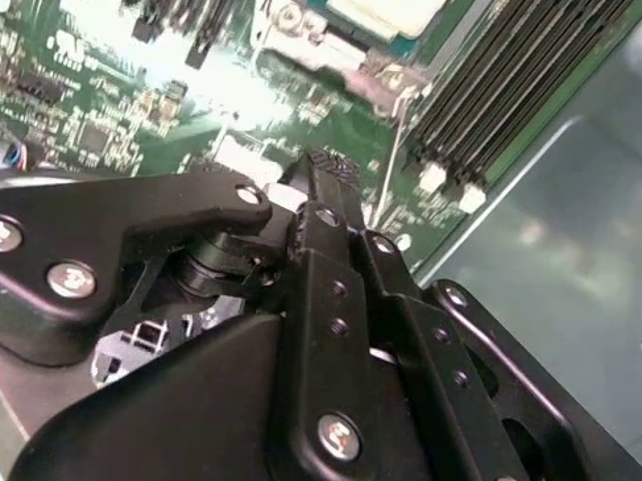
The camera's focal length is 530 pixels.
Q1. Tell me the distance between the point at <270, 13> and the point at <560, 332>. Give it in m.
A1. 0.148 meters

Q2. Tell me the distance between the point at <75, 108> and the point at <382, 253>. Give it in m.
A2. 0.153 meters

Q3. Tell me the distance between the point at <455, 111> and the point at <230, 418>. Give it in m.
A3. 0.178 meters

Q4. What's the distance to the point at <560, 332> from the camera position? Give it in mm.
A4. 175 millimeters

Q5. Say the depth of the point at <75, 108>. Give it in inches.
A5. 8.2 inches

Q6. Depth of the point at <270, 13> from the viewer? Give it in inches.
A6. 7.3 inches

